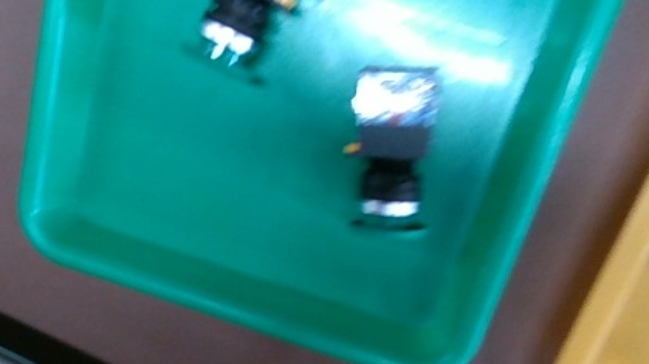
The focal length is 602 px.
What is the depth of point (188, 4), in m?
0.300
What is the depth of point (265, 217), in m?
0.323
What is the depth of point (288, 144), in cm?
31.0
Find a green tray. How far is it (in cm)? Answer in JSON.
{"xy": [130, 197], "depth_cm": 33.5}
